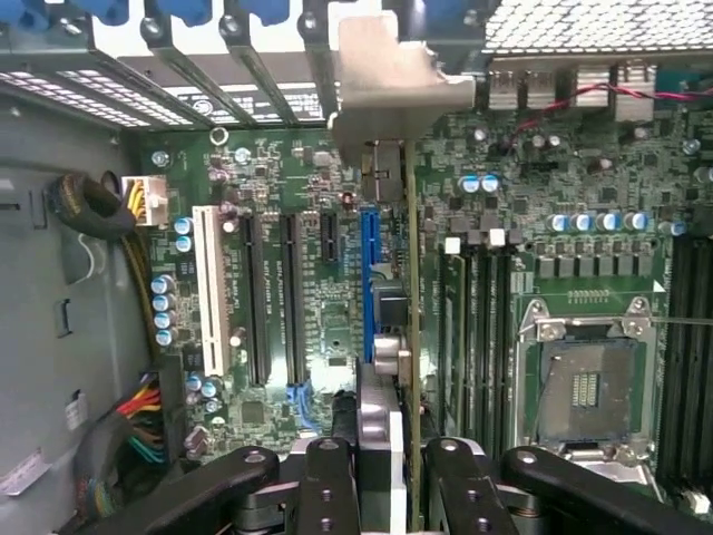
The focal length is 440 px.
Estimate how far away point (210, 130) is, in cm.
22.0
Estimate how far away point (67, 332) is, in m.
0.175
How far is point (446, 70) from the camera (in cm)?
13.5
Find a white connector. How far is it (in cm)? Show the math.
Pixel: (149, 211)
Opposite edges: (144, 176), (144, 225)
Apparent size = 225 − 176 = 49 px
True size ≈ 2.3 cm
Distance from the camera = focal length × true size ÷ apparent size = 440 × 2.3 ÷ 49 = 20.7 cm
